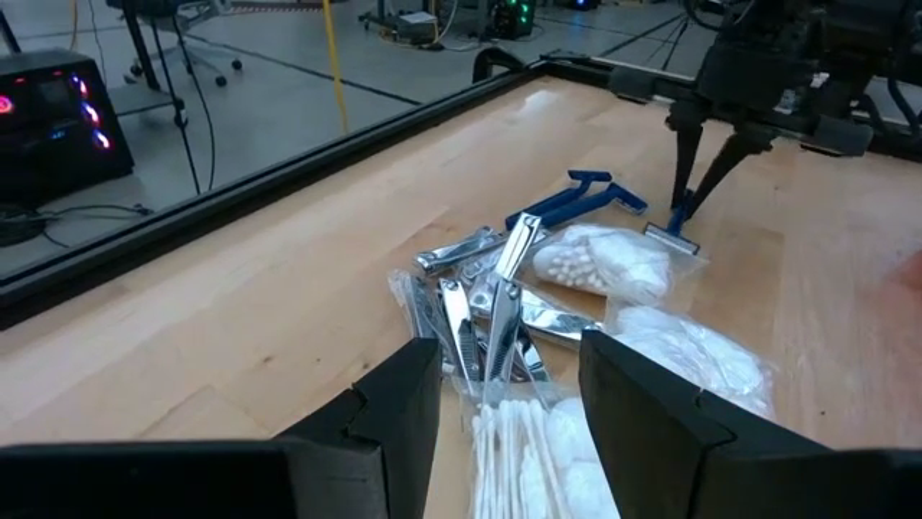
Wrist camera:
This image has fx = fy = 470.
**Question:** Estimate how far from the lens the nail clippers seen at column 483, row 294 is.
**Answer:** 27.1 centimeters

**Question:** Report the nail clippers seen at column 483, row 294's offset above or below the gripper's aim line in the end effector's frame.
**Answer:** 5.4 centimeters down

